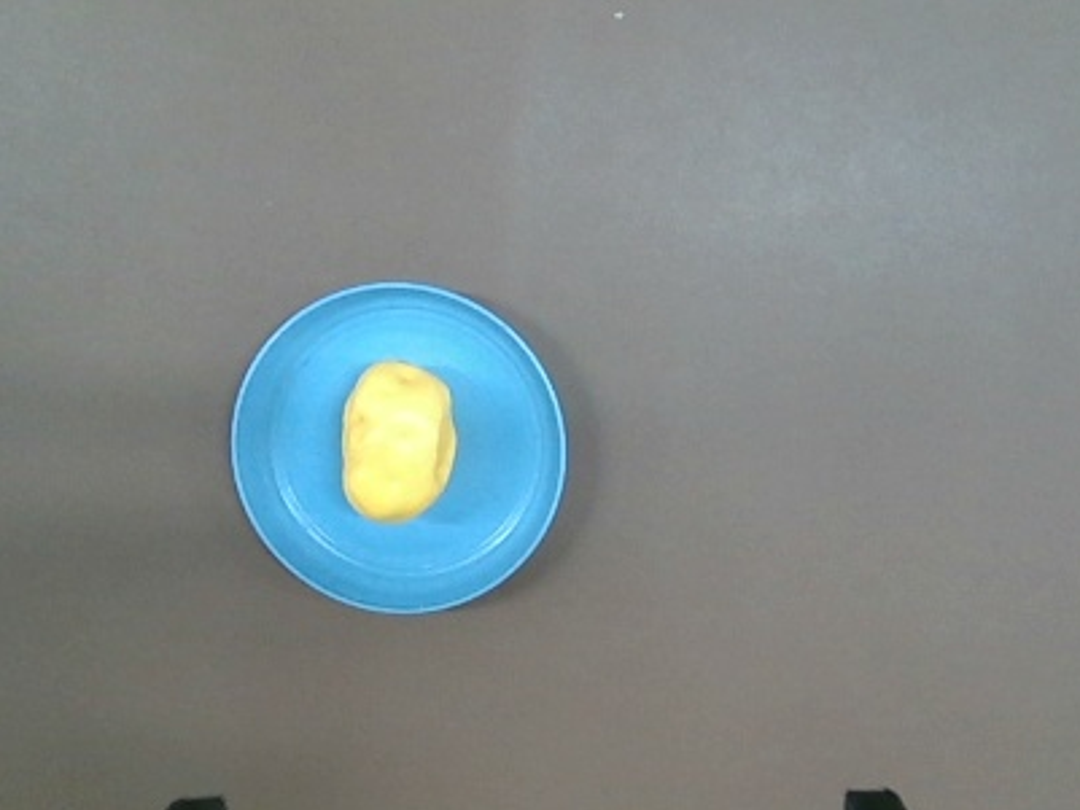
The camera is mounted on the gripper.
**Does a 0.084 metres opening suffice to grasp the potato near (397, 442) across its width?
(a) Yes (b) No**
(a) Yes

